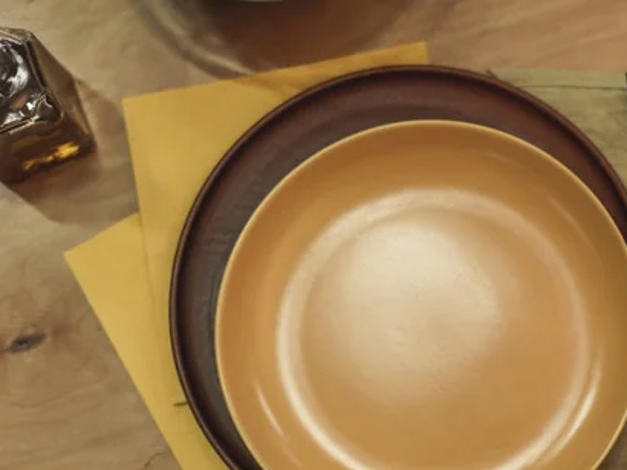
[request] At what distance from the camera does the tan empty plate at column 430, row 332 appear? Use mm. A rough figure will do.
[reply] around 648 millimeters
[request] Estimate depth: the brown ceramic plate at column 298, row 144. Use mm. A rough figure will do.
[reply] around 649 millimeters
